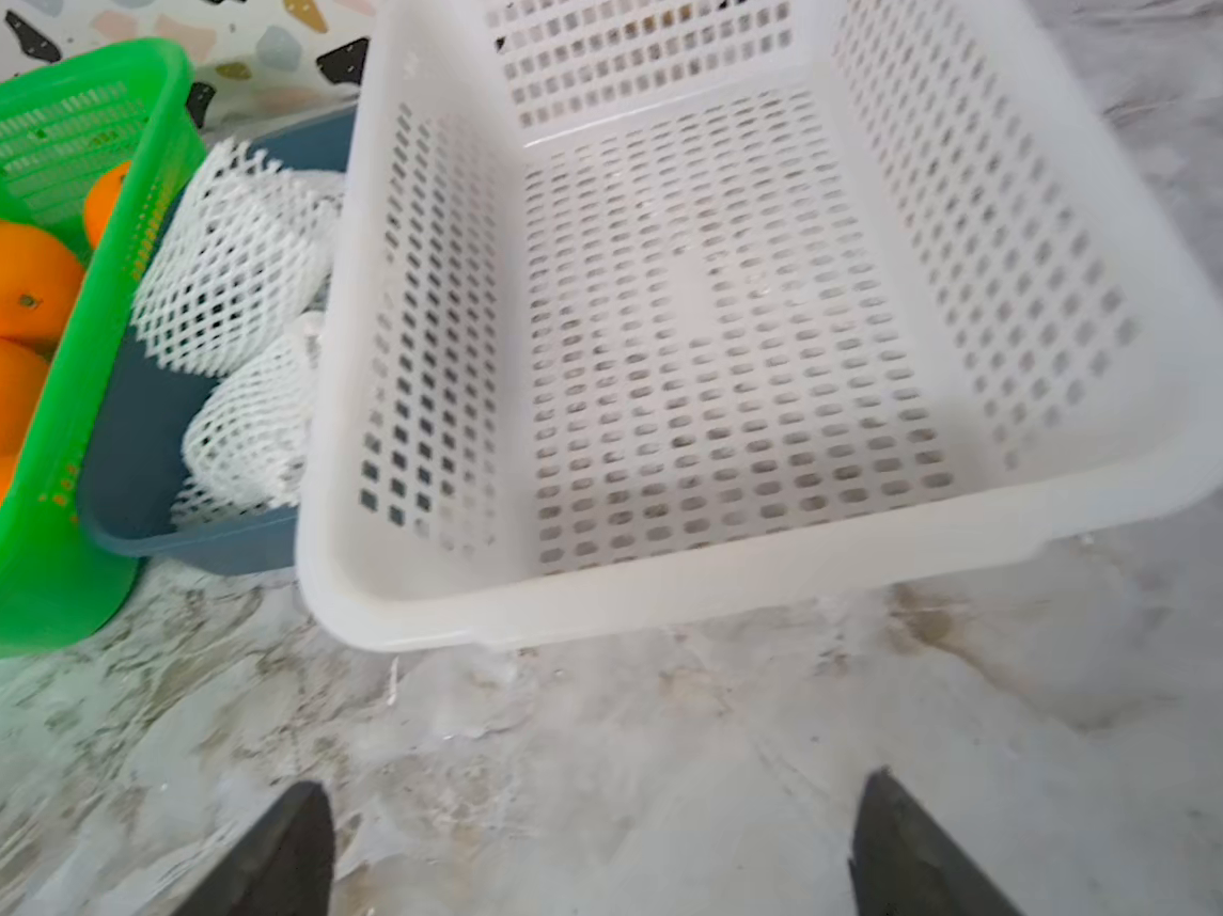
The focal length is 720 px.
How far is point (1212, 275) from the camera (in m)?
0.296
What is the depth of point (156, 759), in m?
0.320
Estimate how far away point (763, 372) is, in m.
0.325
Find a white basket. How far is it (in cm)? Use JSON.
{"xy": [782, 320], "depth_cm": 33.6}
